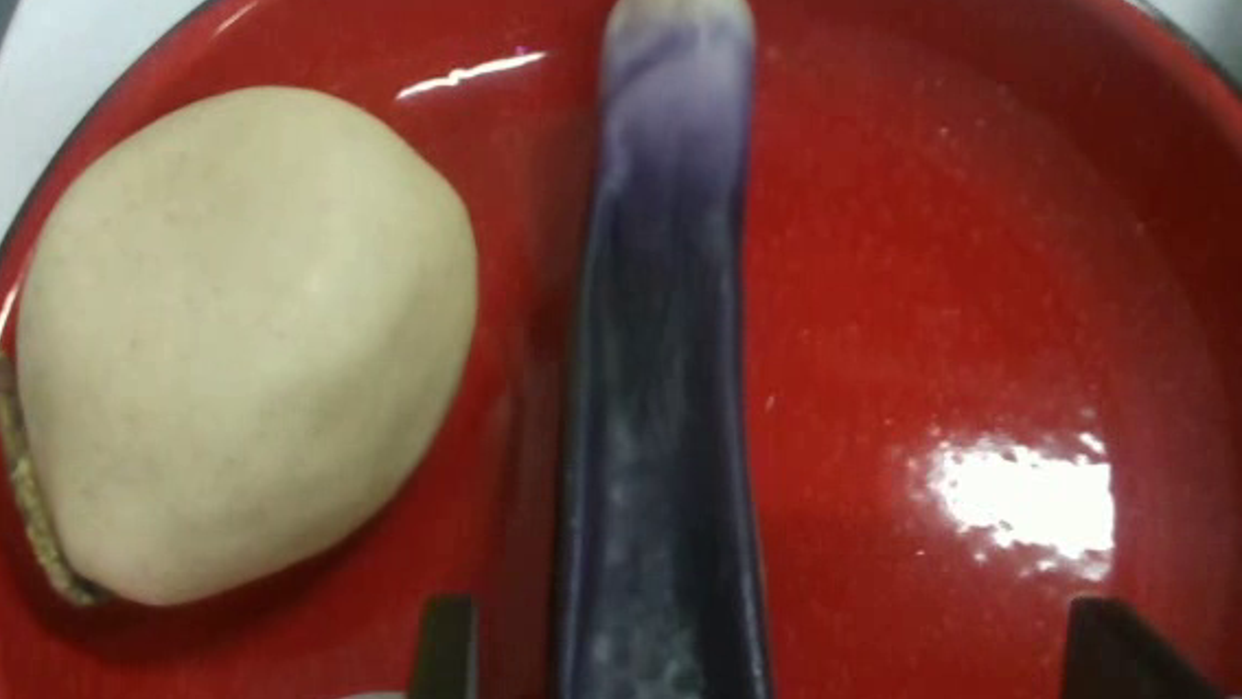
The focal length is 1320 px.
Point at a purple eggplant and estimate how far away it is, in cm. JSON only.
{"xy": [662, 441], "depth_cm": 22.1}
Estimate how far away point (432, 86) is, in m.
0.29
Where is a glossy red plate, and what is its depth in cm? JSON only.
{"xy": [980, 266], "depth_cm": 26.3}
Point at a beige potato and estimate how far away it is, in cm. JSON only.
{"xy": [235, 342], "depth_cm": 20.0}
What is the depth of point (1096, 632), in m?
0.16
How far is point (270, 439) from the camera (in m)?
0.20
